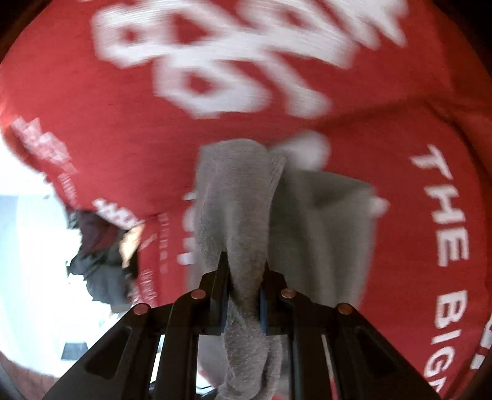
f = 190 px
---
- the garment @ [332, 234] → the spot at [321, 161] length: 3.2 inches
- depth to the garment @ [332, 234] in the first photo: 5.4 inches
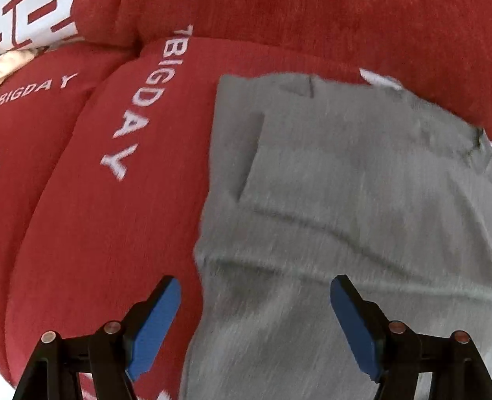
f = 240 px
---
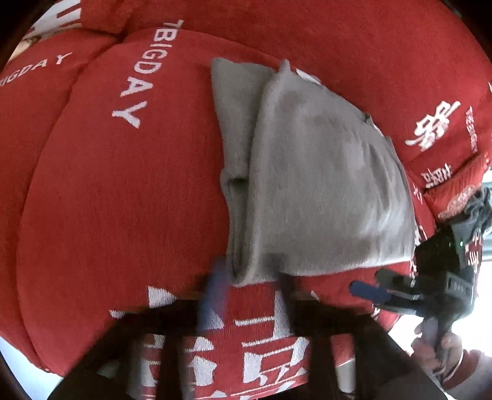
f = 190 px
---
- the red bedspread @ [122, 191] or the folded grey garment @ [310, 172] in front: The red bedspread
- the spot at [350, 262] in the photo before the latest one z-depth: 5.6 inches
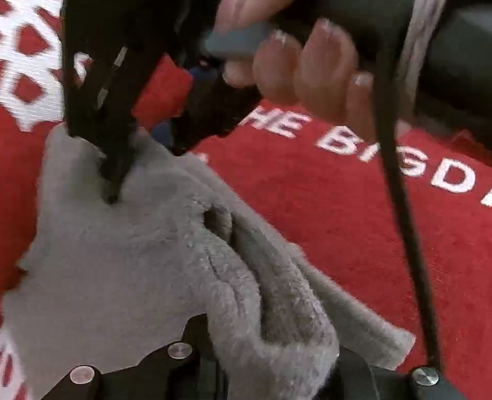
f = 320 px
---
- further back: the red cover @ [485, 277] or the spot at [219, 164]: The spot at [219, 164]
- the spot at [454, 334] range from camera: 5.8 inches
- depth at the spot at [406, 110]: 2.9 inches
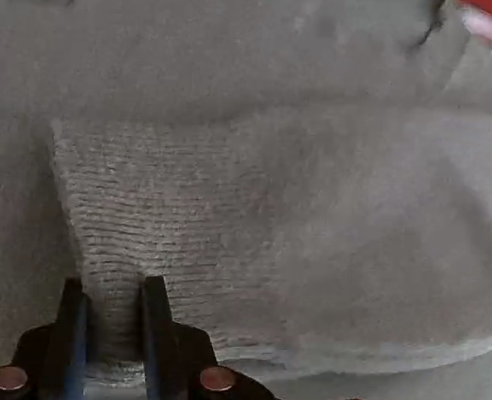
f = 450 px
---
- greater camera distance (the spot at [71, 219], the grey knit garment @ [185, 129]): The grey knit garment @ [185, 129]
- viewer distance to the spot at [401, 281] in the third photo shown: 4.5 inches
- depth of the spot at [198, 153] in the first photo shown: 7.7 inches
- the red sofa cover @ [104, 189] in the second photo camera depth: 6.9 inches
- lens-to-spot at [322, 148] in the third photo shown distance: 7.4 inches
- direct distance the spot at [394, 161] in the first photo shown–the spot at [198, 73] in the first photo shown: 6.8 inches
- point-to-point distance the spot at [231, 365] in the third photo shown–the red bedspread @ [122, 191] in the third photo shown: 7.1 inches
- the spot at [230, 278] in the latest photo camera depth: 5.8 inches
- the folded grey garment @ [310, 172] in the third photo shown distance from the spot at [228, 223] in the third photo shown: 3.6 inches
